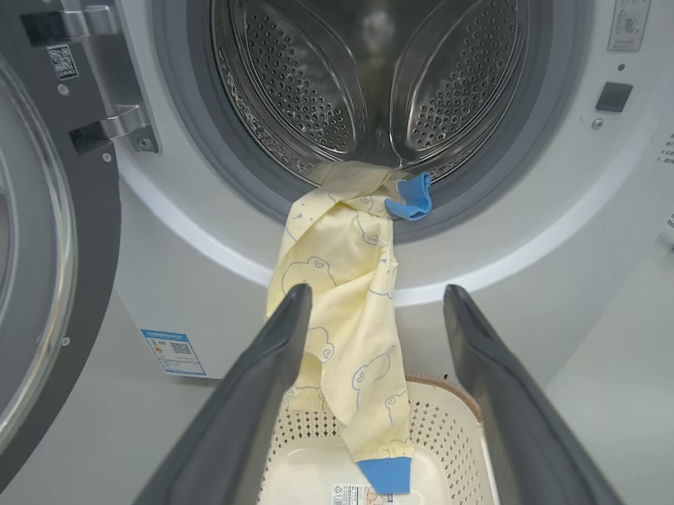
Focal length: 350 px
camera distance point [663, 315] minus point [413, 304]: 0.267 meters
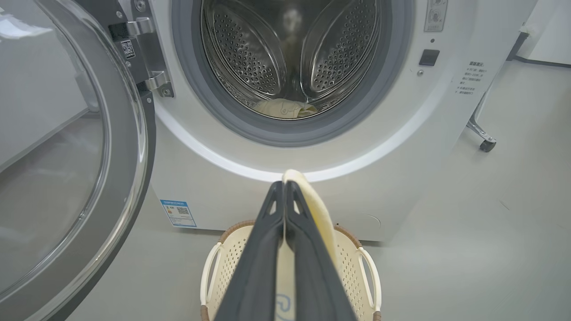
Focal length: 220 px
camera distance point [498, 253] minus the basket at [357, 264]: 0.149 meters
